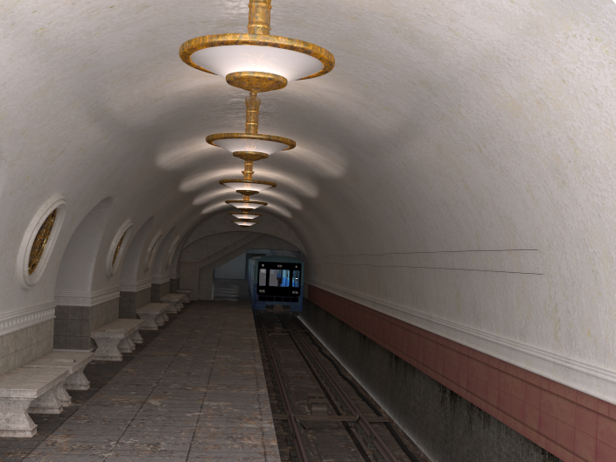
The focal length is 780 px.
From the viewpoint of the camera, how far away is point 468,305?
978 cm

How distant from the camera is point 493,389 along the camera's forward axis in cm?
876

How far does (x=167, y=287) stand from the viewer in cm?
2846

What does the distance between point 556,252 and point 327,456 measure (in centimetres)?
672

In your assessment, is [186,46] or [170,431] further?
[170,431]

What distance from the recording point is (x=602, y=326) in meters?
6.12

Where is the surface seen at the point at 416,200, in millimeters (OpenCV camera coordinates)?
(1498, -416, 10763)

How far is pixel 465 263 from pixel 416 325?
316 cm

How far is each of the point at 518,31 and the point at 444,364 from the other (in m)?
6.69

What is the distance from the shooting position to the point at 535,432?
7432 millimetres

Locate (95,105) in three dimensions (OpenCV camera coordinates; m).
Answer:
(-2.16, -1.28, 8.01)

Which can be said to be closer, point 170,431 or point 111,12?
point 111,12

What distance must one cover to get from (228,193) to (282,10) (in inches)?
713

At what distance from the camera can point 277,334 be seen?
3172 centimetres

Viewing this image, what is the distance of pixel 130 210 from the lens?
15.1 meters

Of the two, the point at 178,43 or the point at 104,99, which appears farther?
the point at 104,99

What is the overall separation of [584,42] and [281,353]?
2185 centimetres

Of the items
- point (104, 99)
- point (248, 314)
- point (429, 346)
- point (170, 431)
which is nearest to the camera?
point (104, 99)

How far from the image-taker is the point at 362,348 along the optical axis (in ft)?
61.6

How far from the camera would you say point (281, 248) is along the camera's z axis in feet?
116

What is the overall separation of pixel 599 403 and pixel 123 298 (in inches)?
608

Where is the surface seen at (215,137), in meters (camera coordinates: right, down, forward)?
(-0.99, -1.00, 8.40)

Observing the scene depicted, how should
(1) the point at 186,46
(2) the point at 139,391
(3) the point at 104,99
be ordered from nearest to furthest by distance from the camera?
1. (1) the point at 186,46
2. (3) the point at 104,99
3. (2) the point at 139,391
